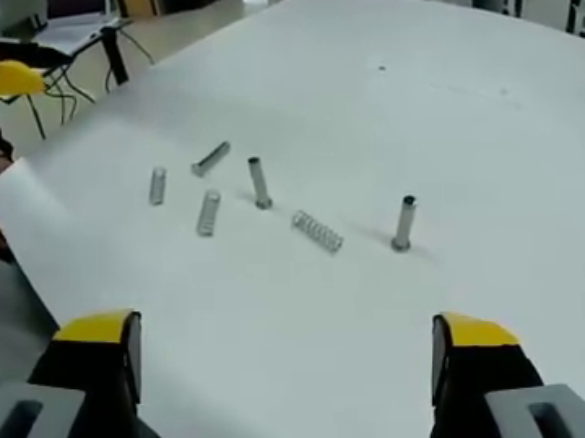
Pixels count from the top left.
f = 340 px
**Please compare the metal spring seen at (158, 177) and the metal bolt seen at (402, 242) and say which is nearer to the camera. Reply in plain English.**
When the metal spring seen at (158, 177) and the metal bolt seen at (402, 242) are compared by distance to the camera, the closer is the metal bolt.

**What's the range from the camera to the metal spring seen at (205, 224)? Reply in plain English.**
Seen from the camera, the metal spring seen at (205, 224) lies at a depth of 0.337 m.

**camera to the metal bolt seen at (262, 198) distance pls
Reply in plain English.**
The z-distance from the camera to the metal bolt seen at (262, 198) is 0.340 m.

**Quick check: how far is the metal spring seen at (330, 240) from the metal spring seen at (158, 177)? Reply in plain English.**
Taking depth into account, the metal spring seen at (330, 240) and the metal spring seen at (158, 177) are 0.226 m apart.

